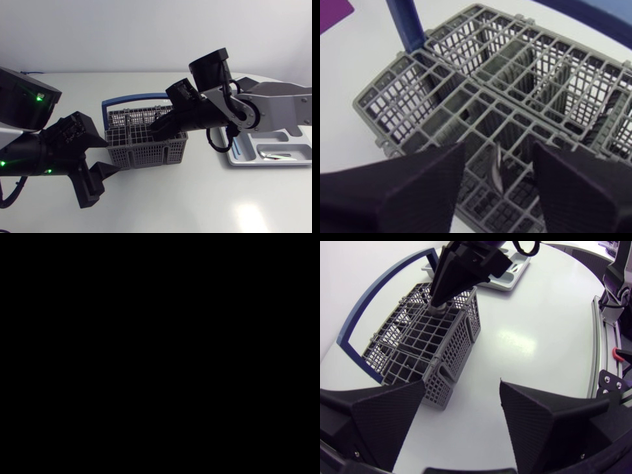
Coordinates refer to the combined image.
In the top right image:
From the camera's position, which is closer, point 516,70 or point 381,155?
point 516,70

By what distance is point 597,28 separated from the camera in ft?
0.222

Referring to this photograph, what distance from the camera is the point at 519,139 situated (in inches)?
5.96

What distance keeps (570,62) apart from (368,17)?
454 millimetres

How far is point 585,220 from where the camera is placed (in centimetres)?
5.5

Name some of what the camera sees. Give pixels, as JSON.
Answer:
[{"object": "basket", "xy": [524, 81]}]

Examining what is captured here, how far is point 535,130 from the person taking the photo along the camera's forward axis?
0.518 ft

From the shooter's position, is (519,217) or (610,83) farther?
(610,83)

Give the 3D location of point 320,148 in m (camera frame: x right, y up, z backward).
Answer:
(-0.221, -0.052, -0.331)

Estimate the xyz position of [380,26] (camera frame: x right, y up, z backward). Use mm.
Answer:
(-185, 165, -460)

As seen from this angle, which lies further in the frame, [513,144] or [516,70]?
[516,70]

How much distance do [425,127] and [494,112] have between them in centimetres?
4.6

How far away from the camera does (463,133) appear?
174 millimetres

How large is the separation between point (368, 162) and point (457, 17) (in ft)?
0.666

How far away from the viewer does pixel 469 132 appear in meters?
0.161

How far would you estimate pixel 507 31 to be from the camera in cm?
21.0

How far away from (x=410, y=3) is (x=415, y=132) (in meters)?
0.092

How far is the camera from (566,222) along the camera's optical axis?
70mm
